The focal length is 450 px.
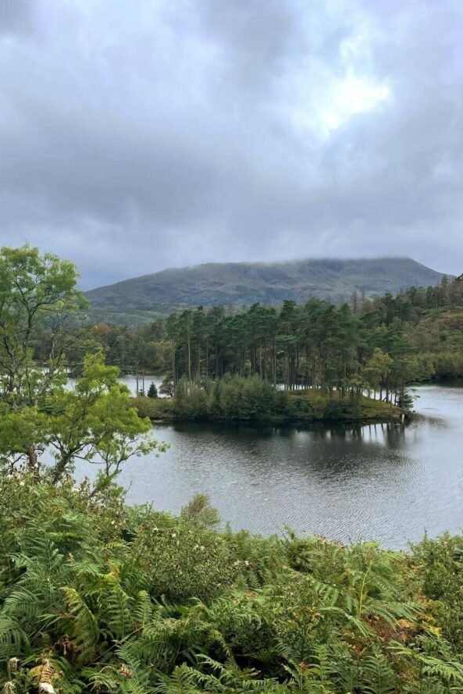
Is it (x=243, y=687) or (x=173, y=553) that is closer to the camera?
(x=243, y=687)

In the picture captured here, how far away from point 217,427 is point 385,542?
3241 centimetres

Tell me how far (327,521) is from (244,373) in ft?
162

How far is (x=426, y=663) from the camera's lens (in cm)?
316

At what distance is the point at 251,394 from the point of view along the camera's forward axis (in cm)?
5556

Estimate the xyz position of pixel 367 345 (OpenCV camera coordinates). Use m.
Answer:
(18.76, -0.15, 61.33)

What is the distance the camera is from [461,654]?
3259mm

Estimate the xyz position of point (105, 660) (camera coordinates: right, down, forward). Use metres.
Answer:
(-0.90, 2.25, 3.16)

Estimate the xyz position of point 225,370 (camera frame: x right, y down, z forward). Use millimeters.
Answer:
(-1005, 4052, 75777)

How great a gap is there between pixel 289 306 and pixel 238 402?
1541 cm

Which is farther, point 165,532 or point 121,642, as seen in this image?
point 165,532

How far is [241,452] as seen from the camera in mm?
38745

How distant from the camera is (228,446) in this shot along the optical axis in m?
41.0

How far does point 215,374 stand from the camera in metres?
71.7

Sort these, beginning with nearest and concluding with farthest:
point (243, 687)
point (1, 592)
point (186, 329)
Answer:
1. point (243, 687)
2. point (1, 592)
3. point (186, 329)

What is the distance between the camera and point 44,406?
60.6 ft

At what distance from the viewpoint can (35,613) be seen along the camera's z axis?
11.1ft

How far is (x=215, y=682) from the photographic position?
2.81 m

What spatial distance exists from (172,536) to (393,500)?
82.7ft

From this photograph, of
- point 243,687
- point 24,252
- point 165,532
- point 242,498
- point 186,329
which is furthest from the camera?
point 186,329

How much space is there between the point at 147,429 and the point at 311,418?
132ft

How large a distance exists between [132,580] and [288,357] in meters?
61.9

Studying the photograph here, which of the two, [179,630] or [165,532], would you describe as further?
[165,532]
